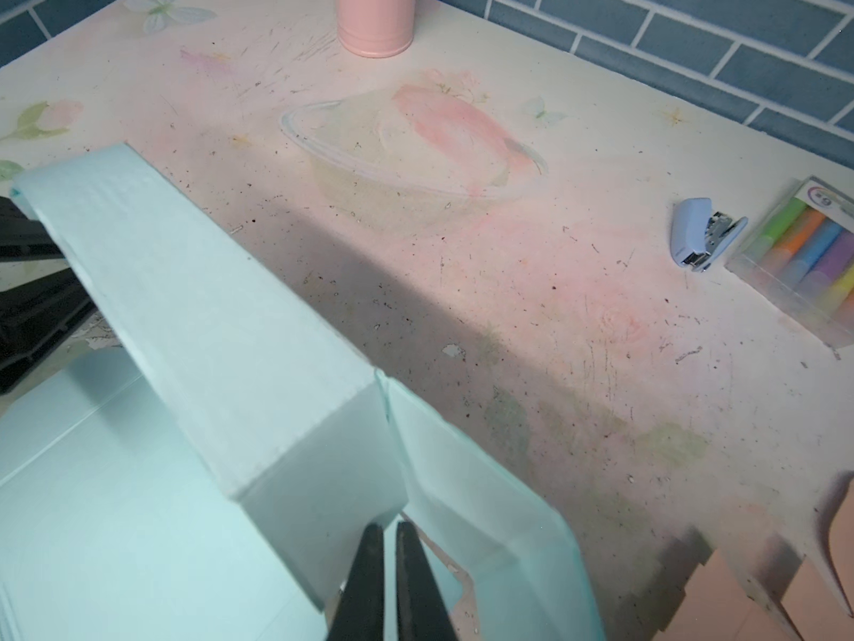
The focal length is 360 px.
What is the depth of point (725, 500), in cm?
24.7
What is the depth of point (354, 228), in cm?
32.8
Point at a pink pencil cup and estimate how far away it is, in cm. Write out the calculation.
Position in the image: (373, 23)
Endpoints: (338, 28), (413, 28)
Apparent size = 413 - 338 = 75 px
Real size ~ 8.7 cm
Distance = focal length * real size / apparent size = 360 * 8.7 / 75 = 41.8 cm
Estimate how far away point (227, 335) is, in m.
0.093
